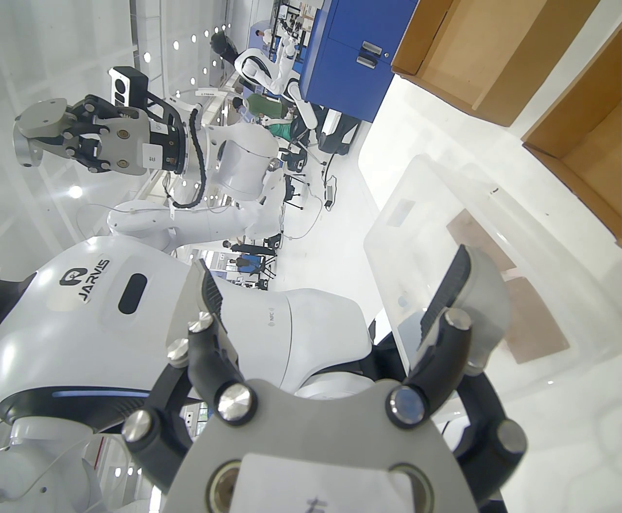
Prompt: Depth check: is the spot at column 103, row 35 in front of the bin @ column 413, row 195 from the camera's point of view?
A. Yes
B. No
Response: B

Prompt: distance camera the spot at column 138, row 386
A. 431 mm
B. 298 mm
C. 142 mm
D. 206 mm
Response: B

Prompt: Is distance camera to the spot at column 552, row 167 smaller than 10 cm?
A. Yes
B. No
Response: B

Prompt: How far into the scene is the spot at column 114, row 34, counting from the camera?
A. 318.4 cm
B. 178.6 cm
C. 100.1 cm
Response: A

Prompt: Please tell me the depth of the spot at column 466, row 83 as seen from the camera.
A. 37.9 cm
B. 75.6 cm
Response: A

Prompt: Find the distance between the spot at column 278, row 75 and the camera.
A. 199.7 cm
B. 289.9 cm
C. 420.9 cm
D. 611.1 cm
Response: A

